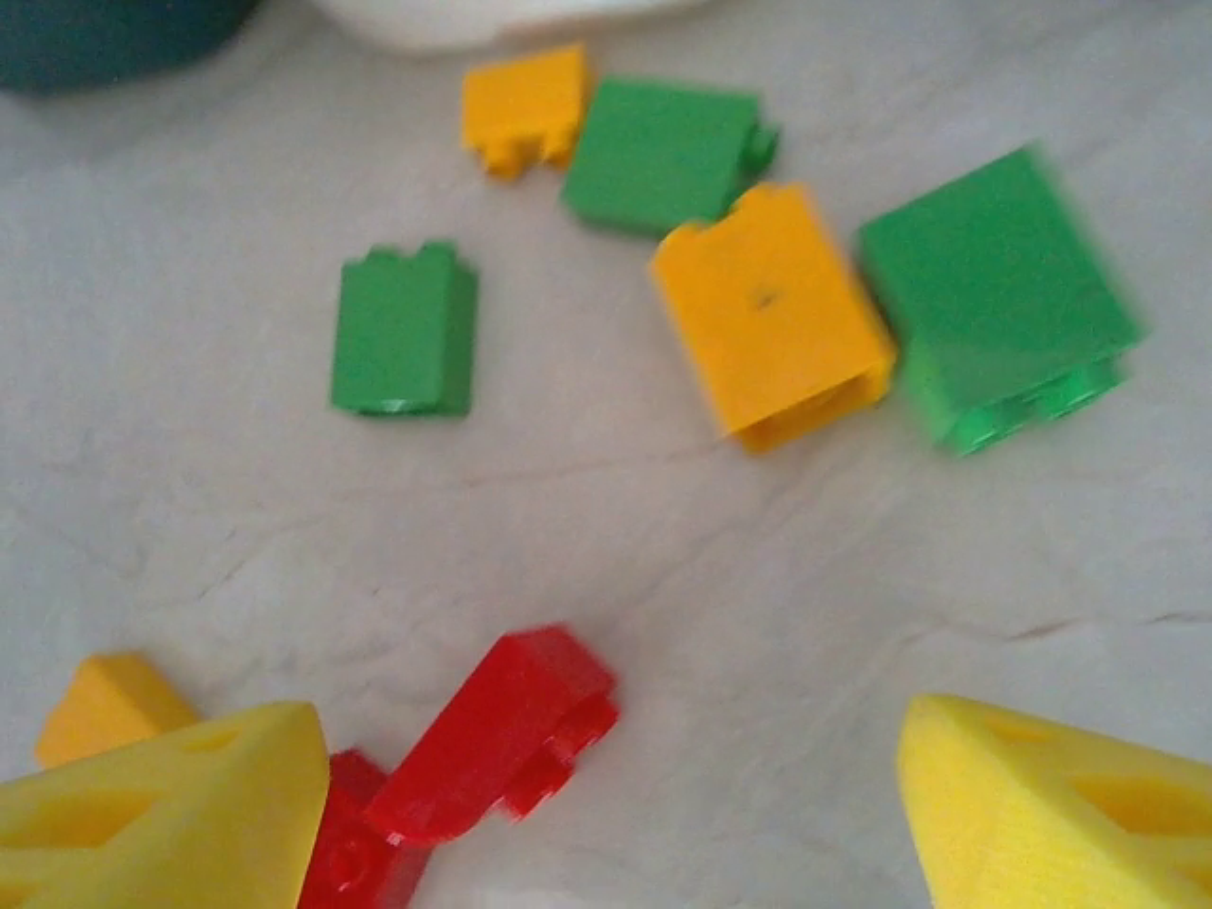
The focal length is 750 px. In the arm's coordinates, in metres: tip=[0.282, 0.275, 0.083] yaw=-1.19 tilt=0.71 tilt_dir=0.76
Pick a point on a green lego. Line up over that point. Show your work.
Green lego: at (1004, 307)
Where the gripper would land: (710, 679)
Gap right in the image ≈ 0.058 m
Gap up in the image ≈ 0.063 m
Image right, in the arm's axes = (cos(yaw), sin(yaw)) = (cos(-1.19), sin(-1.19)) = (0.372, -0.928)
Image up, in the arm's axes = (-sin(yaw), cos(yaw)) = (0.928, 0.372)
Move = gap right × image right + gap up × image up = 0.058 × (0.372, -0.928) + 0.063 × (0.928, 0.372) = (0.080, -0.030) m
Goal = tip + move = (0.282, 0.275) + (0.080, -0.030) = (0.362, 0.245) m
Distance to move = √(0.080² + (-0.030)²) = 0.085 m
Lined up to begin with (within 0.02 m)? 0.085 ≥ 0.02, so no
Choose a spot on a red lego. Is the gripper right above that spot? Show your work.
Red lego: at (502, 747)
Where the gripper would land: (710, 679)
Gap right in the image ≈ -0.035 m
Gap up in the image ≈ -0.011 m
Image right, in the arm's axes = (cos(yaw), sin(yaw)) = (cos(-1.19), sin(-1.19)) = (0.372, -0.928)
Image up, in the arm's axes = (-sin(yaw), cos(yaw)) = (0.928, 0.372)
Move = gap right × image right + gap up × image up = -0.035 × (0.372, -0.928) + (-0.011) × (0.928, 0.372) = (-0.023, 0.028) m
Goal = tip + move = (0.282, 0.275) + (-0.023, 0.028) = (0.259, 0.303) m
Distance to move = √((-0.023)² + 0.028²) = 0.036 m
Lined up (within 0.02 m)? 0.036 ≥ 0.02, so no
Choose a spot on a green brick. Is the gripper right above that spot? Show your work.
Green brick: at (667, 160)
Where the gripper would land: (710, 679)
Gap right in the image ≈ -0.001 m
Gap up in the image ≈ 0.111 m
Image right, in the arm's axes = (cos(yaw), sin(yaw)) = (cos(-1.19), sin(-1.19)) = (0.372, -0.928)
Image up, in the arm's axes = (-sin(yaw), cos(yaw)) = (0.928, 0.372)
Move = gap right × image right + gap up × image up = -0.001 × (0.372, -0.928) + 0.111 × (0.928, 0.372) = (0.103, 0.042) m
Goal = tip + move = (0.282, 0.275) + (0.103, 0.042) = (0.385, 0.317) m
Distance to move = √(0.103² + 0.042²) = 0.111 m
Lined up (within 0.02 m)? 0.111 ≥ 0.02, so no
